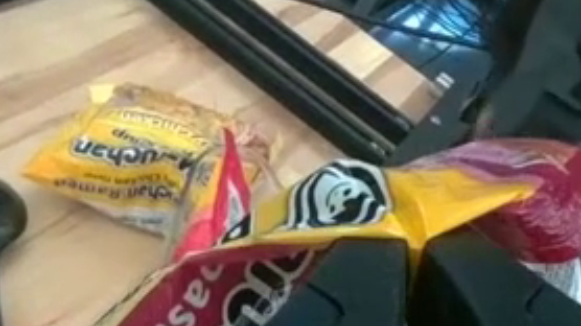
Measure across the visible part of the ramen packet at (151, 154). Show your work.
Actual span ≈ 9.3 cm
Edge pixels: (120, 221), (179, 96)
Span in pixels = √((179 − 120)² + (221 − 96)²) = 138 px
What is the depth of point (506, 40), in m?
0.232
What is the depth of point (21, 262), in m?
0.371
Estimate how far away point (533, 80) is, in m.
0.212
